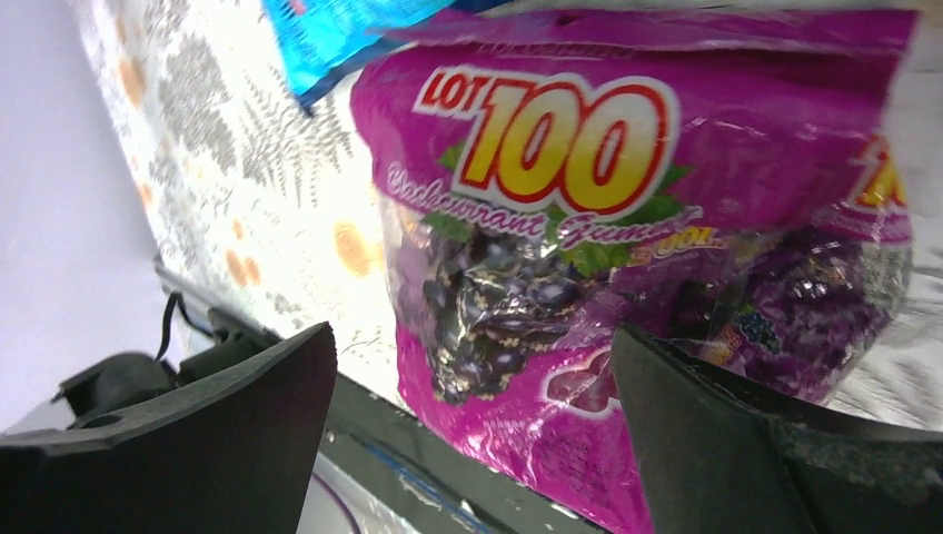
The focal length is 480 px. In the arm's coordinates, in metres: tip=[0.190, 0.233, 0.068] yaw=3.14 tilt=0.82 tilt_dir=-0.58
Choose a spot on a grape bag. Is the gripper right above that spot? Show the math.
Grape bag: at (636, 171)
Where the gripper would land: (473, 331)
Gap right in the picture ≈ 0.041 m
Gap up in the picture ≈ 0.055 m
Picture right, in the arm's axes = (cos(yaw), sin(yaw)) = (cos(3.14), sin(3.14)) = (-1.000, 0.002)
Picture up, in the arm's axes = (-sin(yaw), cos(yaw)) = (-0.002, -1.000)
Move = gap right × picture right + gap up × picture up = 0.041 × (-1.000, 0.002) + 0.055 × (-0.002, -1.000) = (-0.041, -0.055) m
New position = tip + move = (0.190, 0.233) + (-0.041, -0.055) = (0.149, 0.178) m
Length of the move = √((-0.041)² + (-0.055)²) = 0.069 m
Lined up (within 0.02 m)? 0.069 ≥ 0.02, so no
